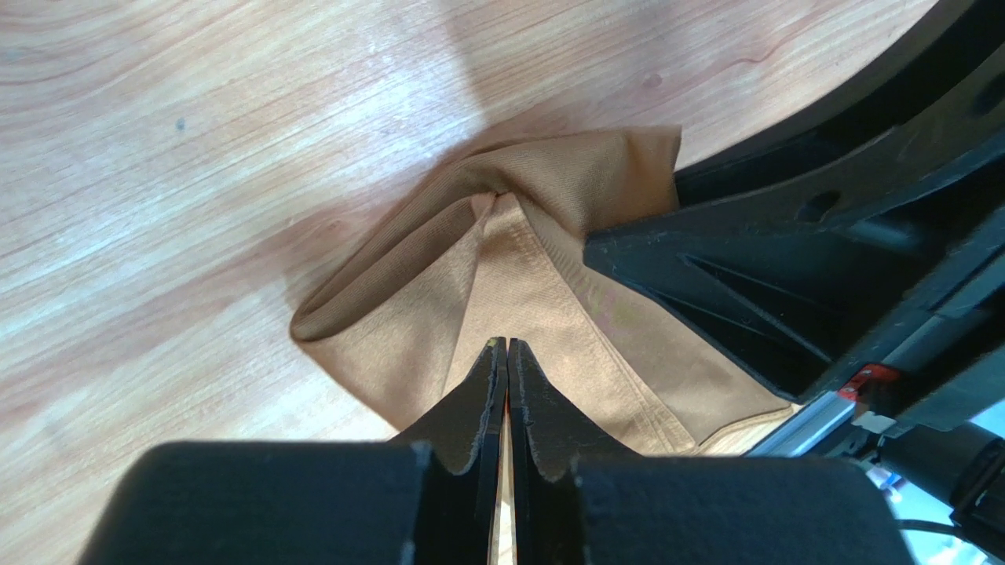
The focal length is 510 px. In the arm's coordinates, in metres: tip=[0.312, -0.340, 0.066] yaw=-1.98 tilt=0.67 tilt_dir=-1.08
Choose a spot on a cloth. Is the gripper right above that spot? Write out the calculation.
Cloth: pixel (465, 275)
Going straight down, the gripper lands at: (455, 300)
Gap right in the picture: about 0.004 m
Gap up in the picture: about 0.009 m
Picture right, in the arm's axes = (cos(yaw), sin(yaw)) = (cos(-1.98), sin(-1.98)) = (-0.398, -0.917)
Picture up, in the arm's axes = (-sin(yaw), cos(yaw)) = (0.917, -0.398)
Move = gap right * picture right + gap up * picture up = 0.004 * (-0.398, -0.917) + 0.009 * (0.917, -0.398) = (0.007, -0.007) m
New position = tip + move = (0.312, -0.340) + (0.007, -0.007) = (0.319, -0.347) m
Length of the move = sqrt(0.007^2 + (-0.007)^2) = 0.010 m
Lined up (within 0.02 m)? 0.010 < 0.02, so yes
